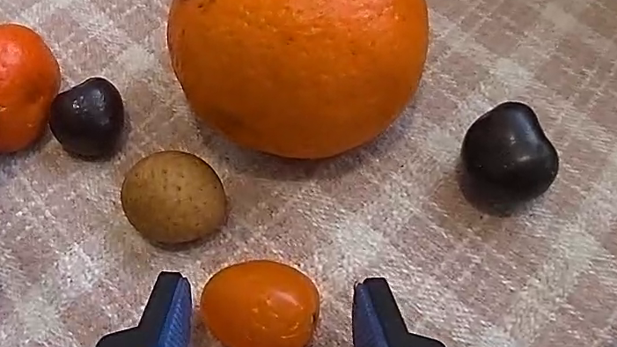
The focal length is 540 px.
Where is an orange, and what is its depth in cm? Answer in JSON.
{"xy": [298, 20], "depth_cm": 12.1}
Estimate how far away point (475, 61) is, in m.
0.17
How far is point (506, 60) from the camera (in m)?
0.17
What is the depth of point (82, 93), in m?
0.16
